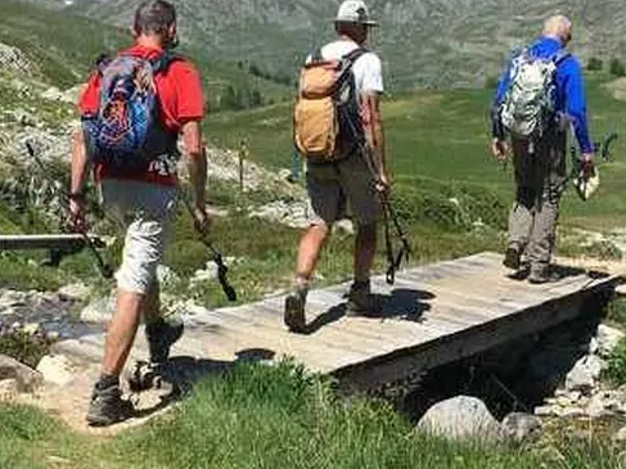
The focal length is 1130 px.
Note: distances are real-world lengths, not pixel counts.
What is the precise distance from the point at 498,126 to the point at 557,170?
0.89 metres

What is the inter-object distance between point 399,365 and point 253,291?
20.4 feet

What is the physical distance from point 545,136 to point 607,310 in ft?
11.2

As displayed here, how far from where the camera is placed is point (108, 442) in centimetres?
833

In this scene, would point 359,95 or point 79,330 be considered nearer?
point 359,95

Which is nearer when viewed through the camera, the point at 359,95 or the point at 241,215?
the point at 359,95

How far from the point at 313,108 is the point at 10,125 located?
71.5 ft

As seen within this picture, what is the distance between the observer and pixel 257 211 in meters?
31.1

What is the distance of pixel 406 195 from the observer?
114 ft

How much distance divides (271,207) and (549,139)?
19.2 m

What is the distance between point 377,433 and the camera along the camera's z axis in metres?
7.75

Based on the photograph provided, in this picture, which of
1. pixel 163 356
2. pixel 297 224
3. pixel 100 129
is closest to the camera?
pixel 100 129

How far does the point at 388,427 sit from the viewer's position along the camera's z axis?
8246 mm

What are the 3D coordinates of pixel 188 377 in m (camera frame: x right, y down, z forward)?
(-1.05, 1.22, 9.71)

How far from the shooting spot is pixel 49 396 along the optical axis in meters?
9.59

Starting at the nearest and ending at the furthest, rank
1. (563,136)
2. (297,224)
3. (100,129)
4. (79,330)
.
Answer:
(100,129), (563,136), (79,330), (297,224)

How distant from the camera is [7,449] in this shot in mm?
7566

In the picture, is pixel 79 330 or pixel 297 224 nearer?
pixel 79 330

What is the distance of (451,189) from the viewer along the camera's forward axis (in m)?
42.2

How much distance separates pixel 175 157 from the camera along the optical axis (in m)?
8.50

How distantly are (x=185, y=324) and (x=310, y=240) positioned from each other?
194 cm

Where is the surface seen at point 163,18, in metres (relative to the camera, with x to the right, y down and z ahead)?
(-1.11, -1.62, 8.70)

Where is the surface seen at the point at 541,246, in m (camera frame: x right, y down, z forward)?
(3.05, 0.15, 14.83)
